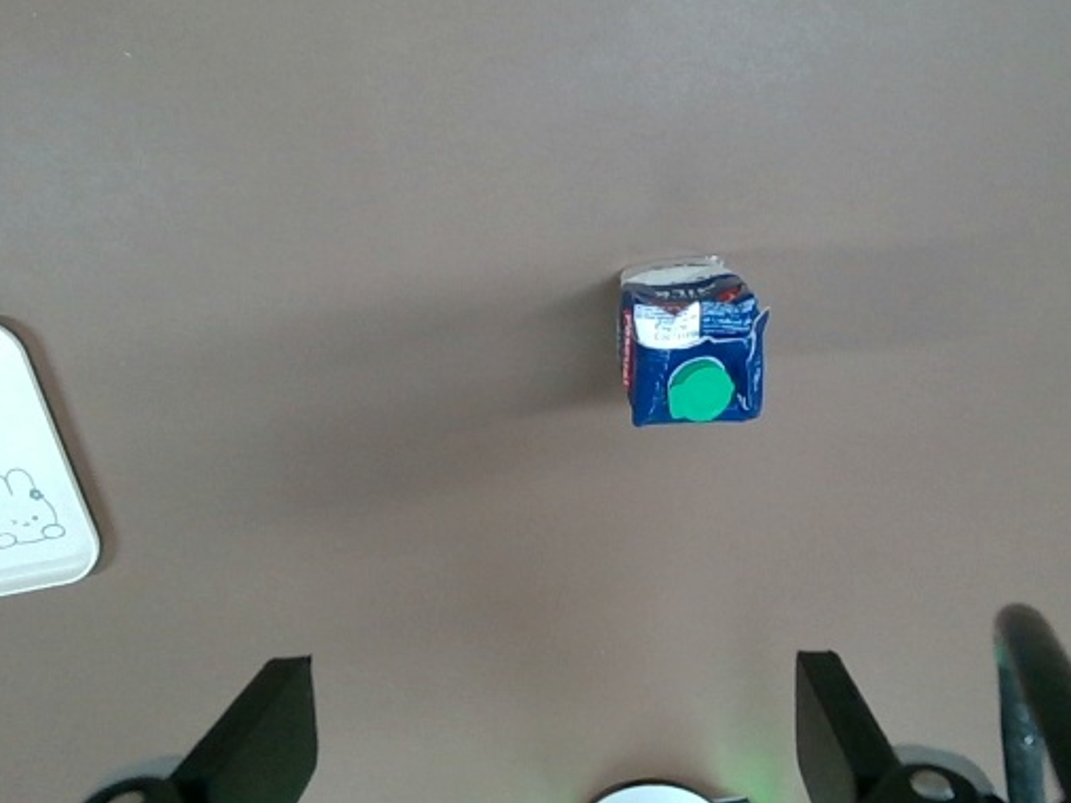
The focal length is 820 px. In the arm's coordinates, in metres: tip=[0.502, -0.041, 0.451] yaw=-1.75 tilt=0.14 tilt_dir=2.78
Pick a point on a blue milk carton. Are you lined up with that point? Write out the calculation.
Blue milk carton: at (691, 322)
Where the gripper would land: (603, 294)
Gap right in the image ≈ 0.049 m
Gap up in the image ≈ 0.018 m (measured in the arm's xy plane; from this camera angle, the point appears below the landing spot)
Image right, in the arm's axes = (cos(yaw), sin(yaw)) = (cos(-1.75), sin(-1.75)) = (-0.178, -0.984)
Image up, in the arm's axes = (-sin(yaw), cos(yaw)) = (0.984, -0.178)
Move = gap right × image right + gap up × image up = 0.049 × (-0.178, -0.984) + 0.018 × (0.984, -0.178) = (0.009, -0.051) m
Target = tip + move = (0.502, -0.041) + (0.009, -0.051) = (0.511, -0.092) m
Distance to move = √(0.009² + (-0.051)²) = 0.052 m
Lined up (within 0.02 m)? 0.052 ≥ 0.02, so no
